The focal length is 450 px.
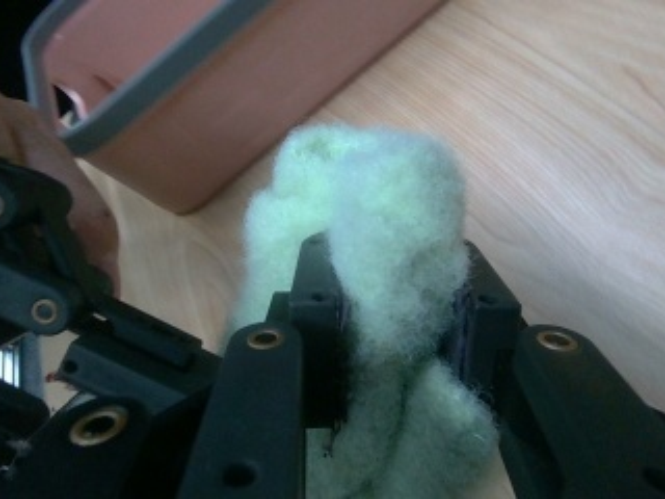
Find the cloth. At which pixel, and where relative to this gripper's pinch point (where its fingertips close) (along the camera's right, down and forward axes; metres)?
[368, 188], offset (-0.004, -0.017, -0.033)

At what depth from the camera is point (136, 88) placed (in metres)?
0.22

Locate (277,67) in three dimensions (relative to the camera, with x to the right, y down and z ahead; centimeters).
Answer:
(-3.0, -10.0, 24.9)

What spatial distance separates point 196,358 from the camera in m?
0.09

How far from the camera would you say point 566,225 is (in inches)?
7.17

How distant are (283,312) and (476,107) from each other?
189 millimetres

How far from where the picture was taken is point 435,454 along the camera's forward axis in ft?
0.25

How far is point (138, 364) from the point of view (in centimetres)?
8.1

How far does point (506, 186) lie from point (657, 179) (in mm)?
57

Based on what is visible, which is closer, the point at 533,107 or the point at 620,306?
the point at 620,306

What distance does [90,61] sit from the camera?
0.36m

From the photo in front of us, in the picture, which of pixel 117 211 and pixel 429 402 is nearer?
pixel 429 402

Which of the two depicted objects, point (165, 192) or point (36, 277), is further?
point (165, 192)

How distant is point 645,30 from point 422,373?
22.0 centimetres

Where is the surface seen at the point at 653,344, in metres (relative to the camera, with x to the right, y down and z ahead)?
(0.109, 0.032, 0.151)

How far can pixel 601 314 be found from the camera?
0.530 feet

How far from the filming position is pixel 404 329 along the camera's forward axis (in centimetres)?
7.9

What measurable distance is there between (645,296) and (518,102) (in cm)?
11.0
